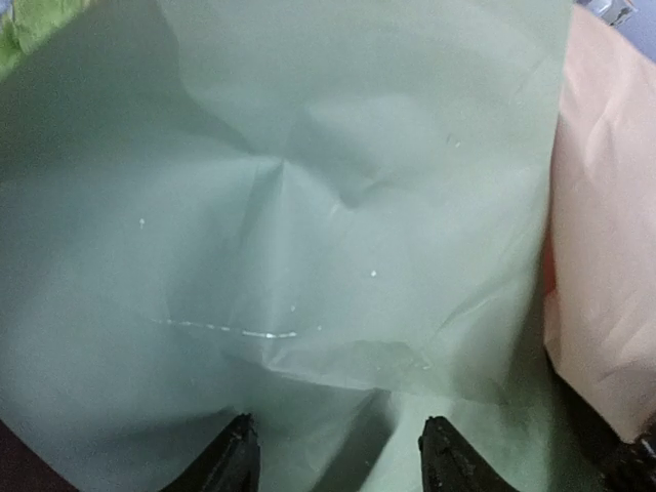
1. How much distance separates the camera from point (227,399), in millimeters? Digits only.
100
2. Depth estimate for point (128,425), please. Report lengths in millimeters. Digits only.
89
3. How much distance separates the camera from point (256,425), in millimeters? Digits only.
96
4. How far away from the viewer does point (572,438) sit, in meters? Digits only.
0.148
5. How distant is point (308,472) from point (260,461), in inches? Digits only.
0.6
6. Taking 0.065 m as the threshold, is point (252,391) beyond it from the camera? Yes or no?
Yes.
